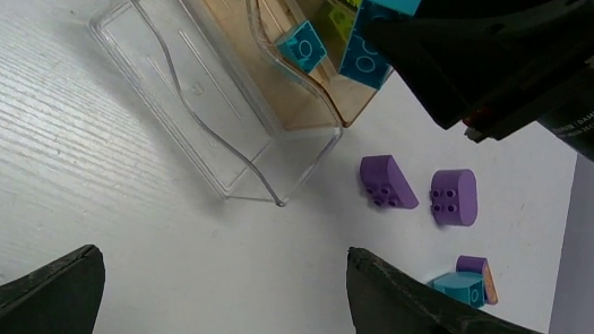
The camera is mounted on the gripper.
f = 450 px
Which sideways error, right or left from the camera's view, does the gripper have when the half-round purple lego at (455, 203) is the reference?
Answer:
Left
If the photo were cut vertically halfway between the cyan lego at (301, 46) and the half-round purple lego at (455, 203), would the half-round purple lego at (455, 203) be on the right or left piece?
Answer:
Right
